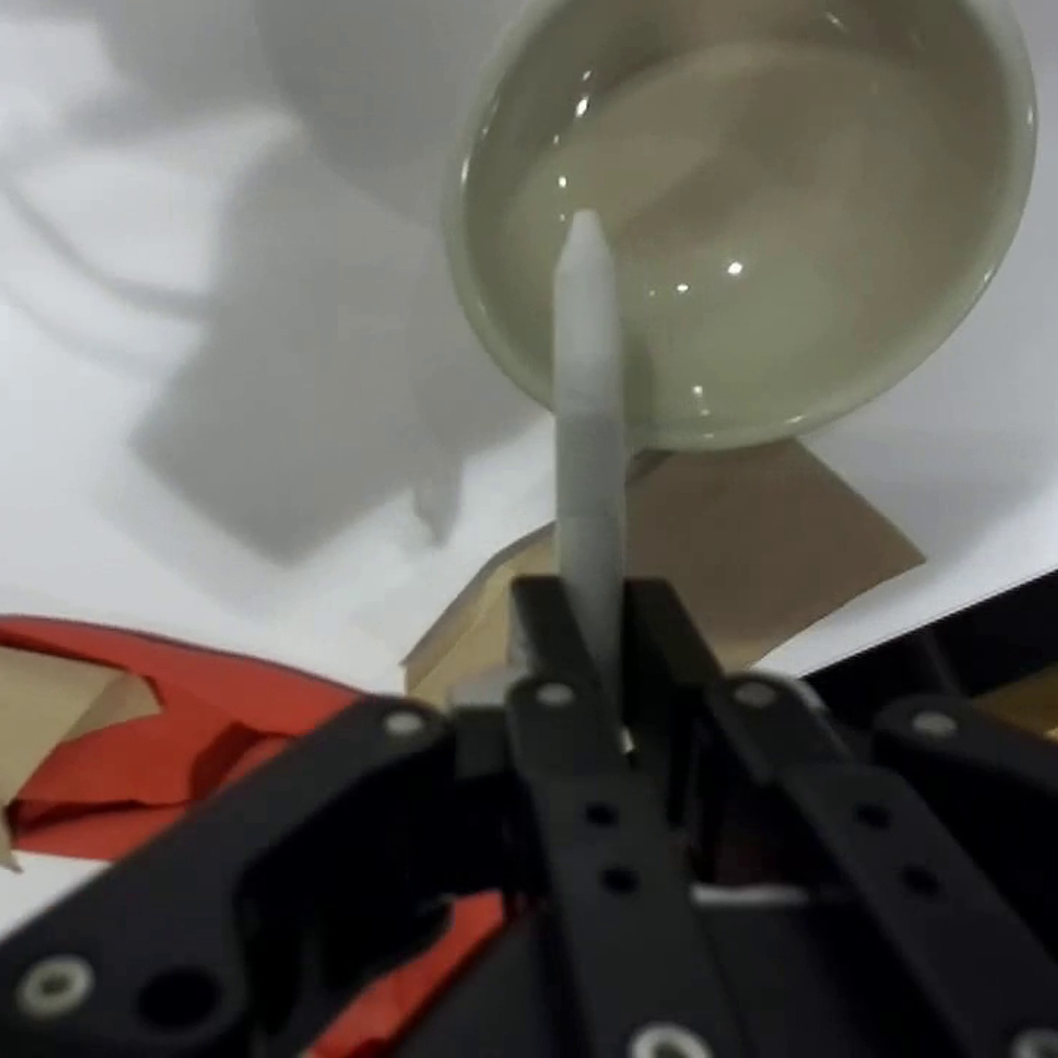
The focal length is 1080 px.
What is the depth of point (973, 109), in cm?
23.9
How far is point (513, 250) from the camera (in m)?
0.292
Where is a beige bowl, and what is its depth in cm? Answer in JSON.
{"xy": [786, 137], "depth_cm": 29.2}
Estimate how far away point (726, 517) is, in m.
0.386
